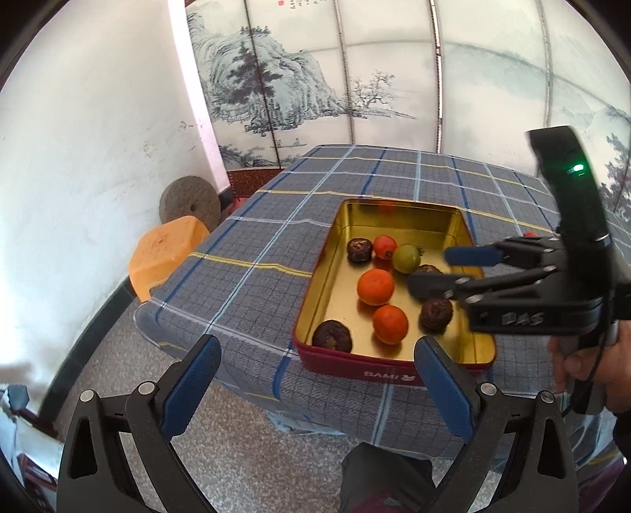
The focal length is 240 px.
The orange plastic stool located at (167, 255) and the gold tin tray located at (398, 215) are 71 cm apart.
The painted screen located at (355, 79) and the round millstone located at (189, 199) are 124 cm apart.
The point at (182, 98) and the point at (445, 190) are 171 cm apart.
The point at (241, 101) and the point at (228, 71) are 23 cm apart.
